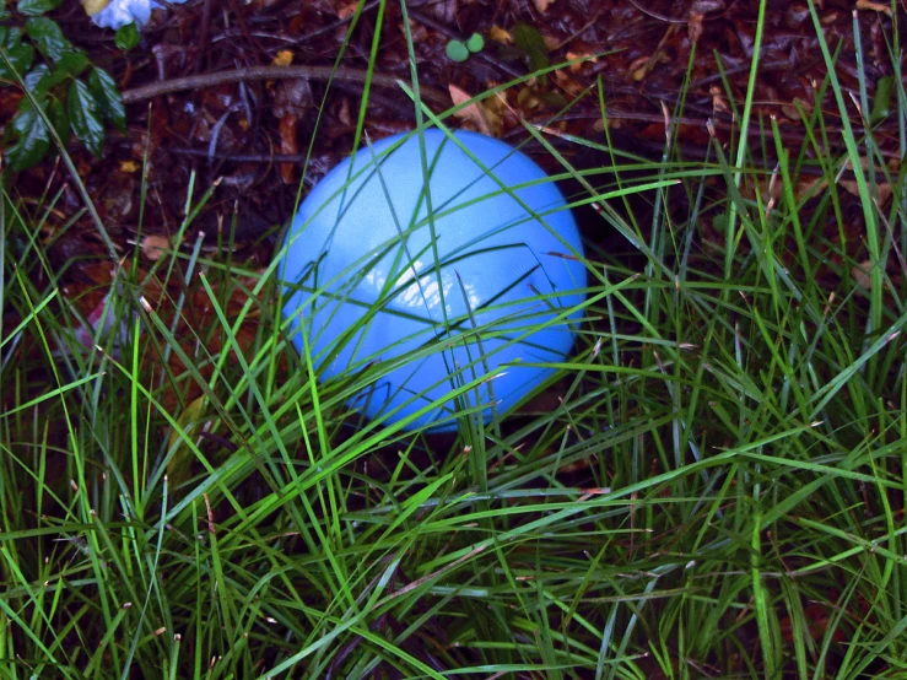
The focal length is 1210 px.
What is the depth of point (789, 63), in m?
0.968
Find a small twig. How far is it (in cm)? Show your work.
Position in the image: (275, 74)
Edge pixels: (123, 93), (444, 93)
Span in pixels = 444 - 123 = 321 px
Physical span ~ 25.7 cm
Depth = focal length * physical span / span in pixels = 1210 * 25.7 / 321 = 96.9 cm
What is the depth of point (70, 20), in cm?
97.7
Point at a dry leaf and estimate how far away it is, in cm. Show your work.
Position in the image: (287, 146)
Edge pixels: (286, 183), (289, 113)
Span in pixels = sqrt((289 - 286)**2 + (183 - 113)**2) = 70 px
Physical span ~ 5.7 cm
Depth = focal length * physical span / span in pixels = 1210 * 5.7 / 70 = 98.5 cm
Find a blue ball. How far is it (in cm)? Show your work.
Position in the image: (435, 278)
Edge pixels: (285, 282), (584, 270)
Span in pixels = sqrt((584 - 285)**2 + (282 - 270)**2) = 299 px
Physical span ~ 20.2 cm
Depth = focal length * physical span / span in pixels = 1210 * 20.2 / 299 = 81.7 cm
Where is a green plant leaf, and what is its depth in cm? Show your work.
Position in the image: (85, 117)
Edge pixels: (75, 80), (97, 155)
Span in pixels = sqrt((97 - 75)**2 + (155 - 80)**2) = 78 px
Physical span ~ 5.8 cm
Depth = focal length * physical span / span in pixels = 1210 * 5.8 / 78 = 90.0 cm
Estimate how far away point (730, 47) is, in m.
0.971
